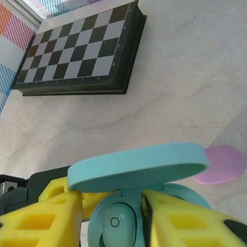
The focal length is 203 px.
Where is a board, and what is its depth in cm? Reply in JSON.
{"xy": [82, 51], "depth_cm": 42.4}
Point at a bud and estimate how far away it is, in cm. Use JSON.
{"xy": [118, 224], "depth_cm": 8.9}
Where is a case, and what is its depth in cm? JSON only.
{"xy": [180, 192], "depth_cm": 9.4}
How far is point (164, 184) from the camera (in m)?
0.097
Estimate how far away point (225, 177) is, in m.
0.220
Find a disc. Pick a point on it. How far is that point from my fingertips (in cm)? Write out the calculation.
Where the fingertips would meet: at (111, 200), depth: about 9.3 cm
Disc: at (221, 164), depth: about 22.5 cm
Ahead = object depth - fingertip depth = 22.5 - 9.3 = 13.2 cm
Right of the fingertips: about 12.6 cm
Down from the fingertips: about 0.9 cm
Distance = sqrt(ahead^2 + right^2 + down^2) = sqrt(13.2^2 + 12.6^2 + 0.9^2) = 18.3 cm
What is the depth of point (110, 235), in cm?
8.9
